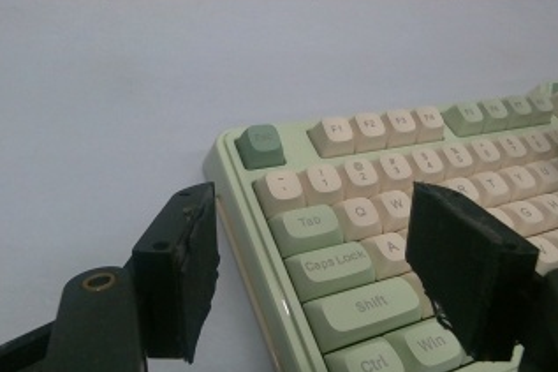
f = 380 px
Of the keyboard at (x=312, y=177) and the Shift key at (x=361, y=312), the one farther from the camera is the keyboard.
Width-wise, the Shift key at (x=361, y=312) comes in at 1.7 cm.
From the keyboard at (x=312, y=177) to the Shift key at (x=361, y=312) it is 6.0 cm.
